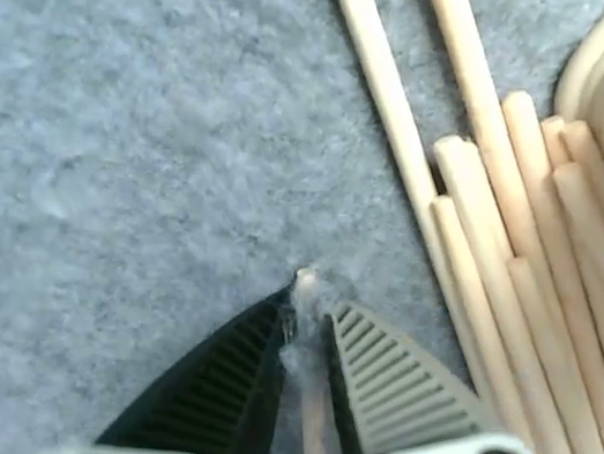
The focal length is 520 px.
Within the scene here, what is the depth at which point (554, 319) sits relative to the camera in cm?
11.4

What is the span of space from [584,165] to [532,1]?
0.032 metres

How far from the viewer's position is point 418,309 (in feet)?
0.397

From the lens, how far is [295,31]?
0.323ft

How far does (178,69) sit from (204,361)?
0.185ft

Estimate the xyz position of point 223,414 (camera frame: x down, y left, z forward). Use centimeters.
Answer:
(3.2, 1.4, 9.1)

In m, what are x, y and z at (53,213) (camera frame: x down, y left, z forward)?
(-0.003, 0.053, 0.113)

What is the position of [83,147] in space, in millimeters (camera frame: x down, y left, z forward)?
(-16, 44, 108)

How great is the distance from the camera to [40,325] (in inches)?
4.90

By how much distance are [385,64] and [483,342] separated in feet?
0.210

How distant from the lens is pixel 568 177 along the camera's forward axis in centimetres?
9.9

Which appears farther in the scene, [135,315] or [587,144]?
[135,315]

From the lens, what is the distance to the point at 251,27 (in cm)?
9.8

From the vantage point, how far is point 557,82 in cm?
10.1

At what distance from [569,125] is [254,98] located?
61mm

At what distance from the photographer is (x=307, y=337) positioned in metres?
0.120

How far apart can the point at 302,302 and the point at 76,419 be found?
6.8cm

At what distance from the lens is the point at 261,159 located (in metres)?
0.108

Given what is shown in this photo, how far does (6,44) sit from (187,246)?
52mm

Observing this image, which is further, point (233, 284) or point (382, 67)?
point (233, 284)
